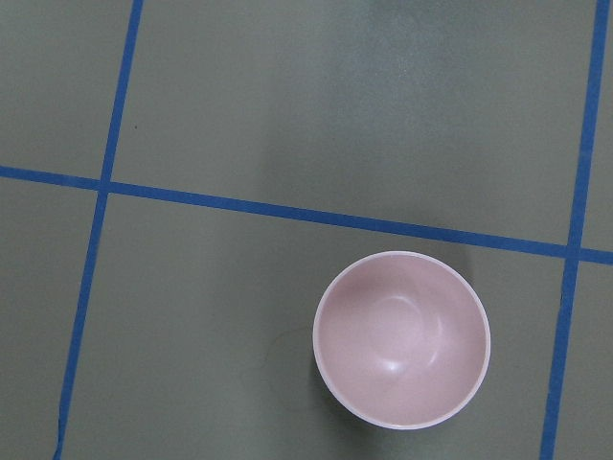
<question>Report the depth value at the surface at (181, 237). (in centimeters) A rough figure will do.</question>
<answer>39</answer>
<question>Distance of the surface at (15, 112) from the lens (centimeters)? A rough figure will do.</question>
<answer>42</answer>
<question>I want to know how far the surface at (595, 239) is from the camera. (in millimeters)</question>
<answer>350</answer>
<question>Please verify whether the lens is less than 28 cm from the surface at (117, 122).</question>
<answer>No.</answer>
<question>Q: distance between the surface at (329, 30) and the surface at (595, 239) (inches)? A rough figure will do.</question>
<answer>11</answer>
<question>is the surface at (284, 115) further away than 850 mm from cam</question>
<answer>No.</answer>
